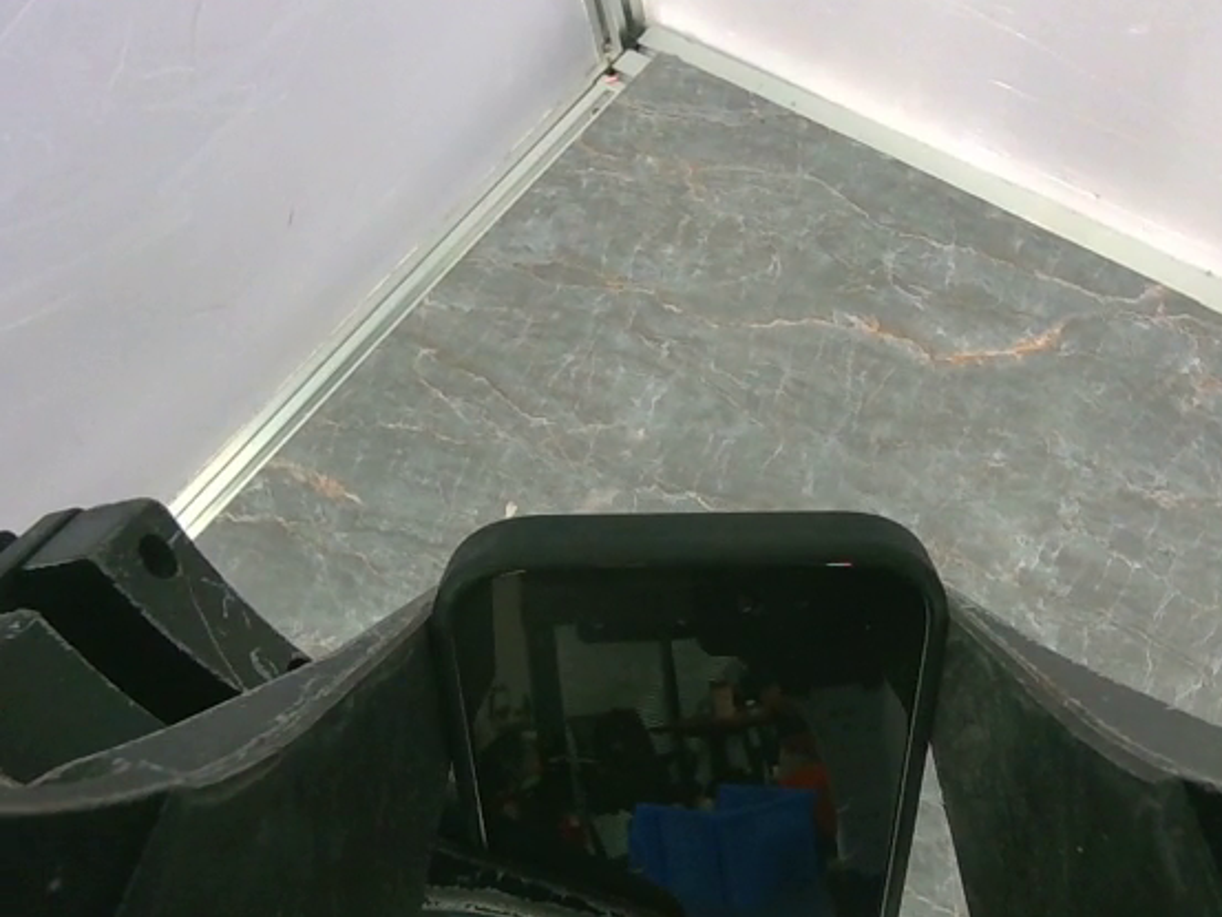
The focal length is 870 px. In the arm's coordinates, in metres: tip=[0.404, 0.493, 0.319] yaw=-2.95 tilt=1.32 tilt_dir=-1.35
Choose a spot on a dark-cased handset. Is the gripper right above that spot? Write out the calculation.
Dark-cased handset: at (686, 745)
Spot straight below the gripper: (692, 601)
Error right in the picture ≈ -0.002 m
Error up in the picture ≈ -0.024 m
Picture right, in the arm's axes = (cos(yaw), sin(yaw)) = (cos(-2.95), sin(-2.95)) = (-0.982, -0.190)
Picture up, in the arm's axes = (-sin(yaw), cos(yaw)) = (0.190, -0.982)
Move = error right * picture right + error up * picture up = -0.002 * (-0.982, -0.190) + (-0.024) * (0.190, -0.982) = (-0.003, 0.024) m
Goal = tip + move = (0.404, 0.493) + (-0.003, 0.024) = (0.401, 0.517) m
Length of the move = sqrt((-0.003)^2 + 0.024^2) = 0.024 m
Lined up (within 0.02 m)? 0.024 >= 0.02, so no
